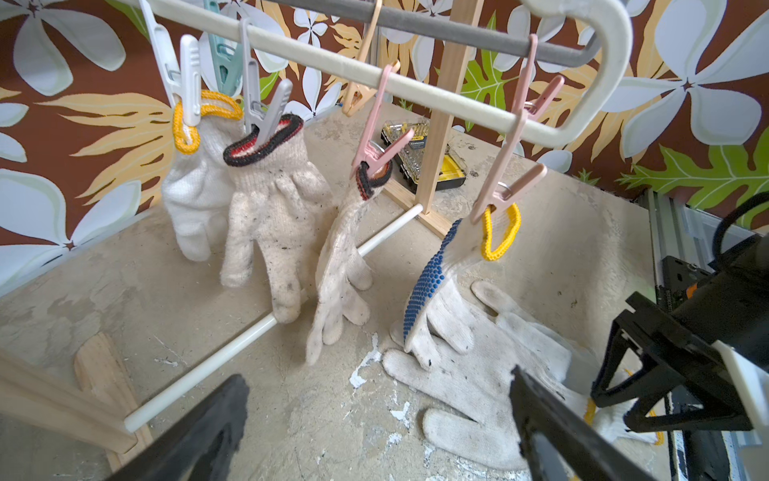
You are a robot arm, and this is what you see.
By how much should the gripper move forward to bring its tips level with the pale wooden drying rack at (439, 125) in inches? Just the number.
12.0

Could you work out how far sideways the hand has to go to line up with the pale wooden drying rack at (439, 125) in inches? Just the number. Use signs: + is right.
2.9

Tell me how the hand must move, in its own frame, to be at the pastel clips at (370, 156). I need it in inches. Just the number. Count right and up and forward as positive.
[-0.3, 1.8, 5.7]

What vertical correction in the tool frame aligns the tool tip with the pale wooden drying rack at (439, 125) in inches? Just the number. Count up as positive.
2.0

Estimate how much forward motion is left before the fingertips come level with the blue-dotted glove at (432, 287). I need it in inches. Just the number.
4.8

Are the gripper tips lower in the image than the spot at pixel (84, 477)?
no

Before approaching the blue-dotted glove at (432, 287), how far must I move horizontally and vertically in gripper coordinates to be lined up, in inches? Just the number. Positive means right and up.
[1.7, -2.0]

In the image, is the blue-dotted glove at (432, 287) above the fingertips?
yes

